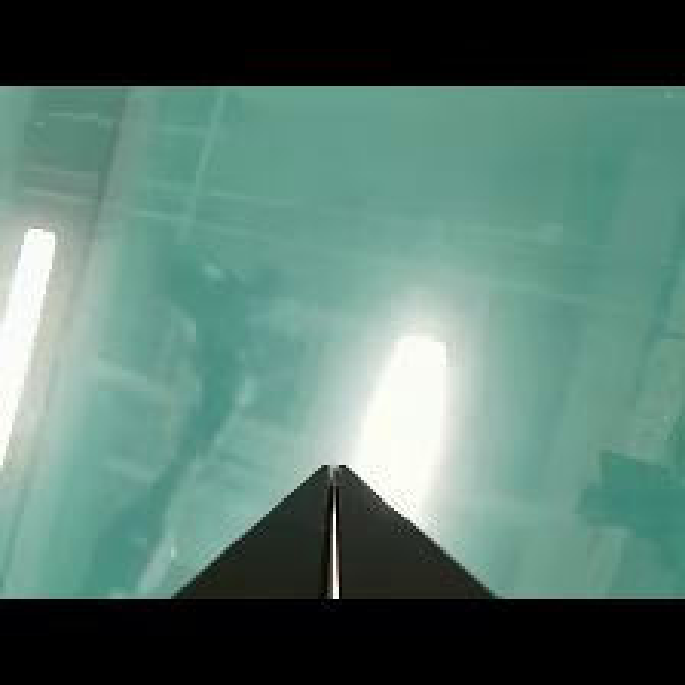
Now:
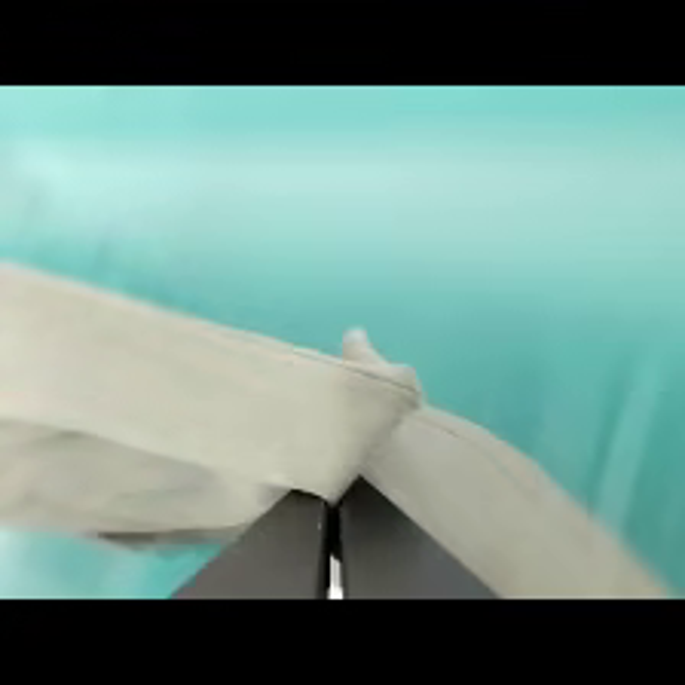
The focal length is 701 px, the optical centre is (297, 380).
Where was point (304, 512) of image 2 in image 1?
on the gripper
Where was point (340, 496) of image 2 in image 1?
on the gripper
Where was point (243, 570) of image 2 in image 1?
on the gripper
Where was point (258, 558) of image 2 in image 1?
on the gripper
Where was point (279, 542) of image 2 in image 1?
on the gripper
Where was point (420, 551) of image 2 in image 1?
on the gripper
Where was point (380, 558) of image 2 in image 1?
on the gripper
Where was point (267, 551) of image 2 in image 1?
on the gripper
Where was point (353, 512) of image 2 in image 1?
on the gripper
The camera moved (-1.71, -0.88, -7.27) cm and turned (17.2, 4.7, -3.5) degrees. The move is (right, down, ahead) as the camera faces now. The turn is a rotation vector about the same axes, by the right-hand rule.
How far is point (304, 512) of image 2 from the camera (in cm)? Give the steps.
Match in image 1: it moves with the camera, so can't triangulate
Estimated depth ≈ 13.7 cm
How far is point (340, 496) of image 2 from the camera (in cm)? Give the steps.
Match in image 1: it moves with the camera, so can't triangulate
Estimated depth ≈ 14.9 cm
